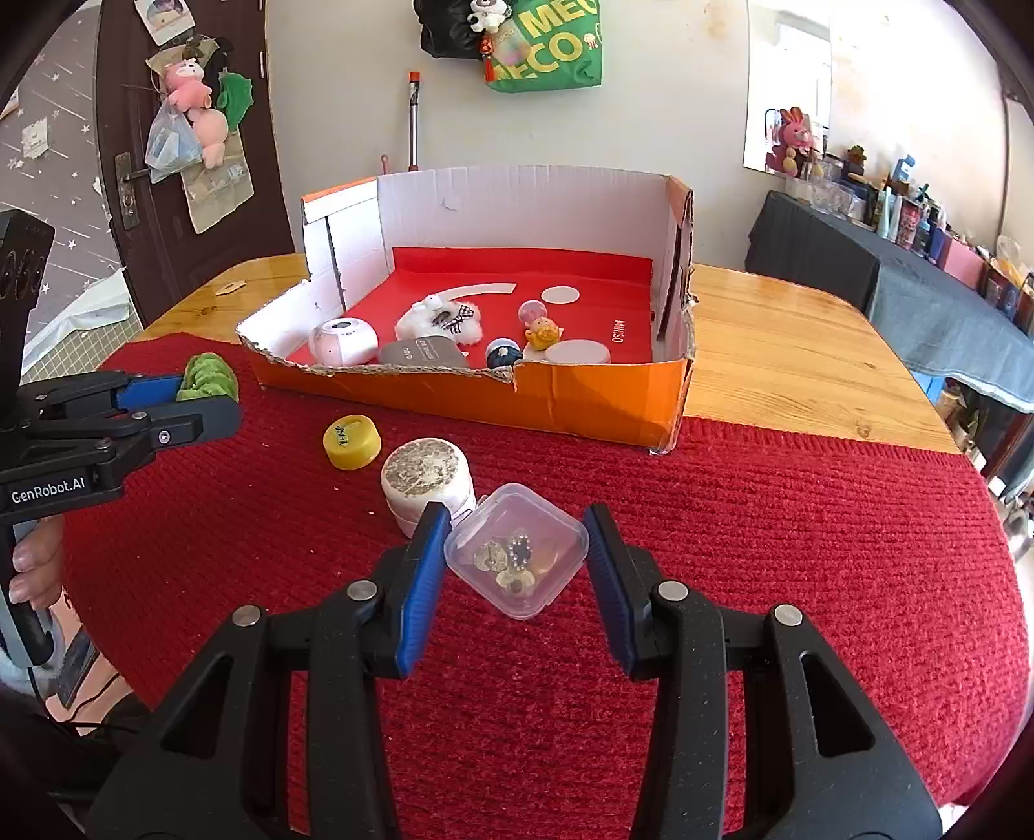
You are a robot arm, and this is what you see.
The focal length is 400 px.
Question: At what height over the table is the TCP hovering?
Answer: The drop is 3.0 cm.

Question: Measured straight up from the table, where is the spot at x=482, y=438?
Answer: It's 0.0 cm up.

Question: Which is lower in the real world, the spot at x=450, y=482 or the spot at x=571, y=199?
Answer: It's the spot at x=450, y=482.

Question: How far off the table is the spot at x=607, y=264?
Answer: Its height is 2.8 cm.

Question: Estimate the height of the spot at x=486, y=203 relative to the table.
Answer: Its height is 7.8 cm.

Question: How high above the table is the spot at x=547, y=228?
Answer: Its height is 5.6 cm.

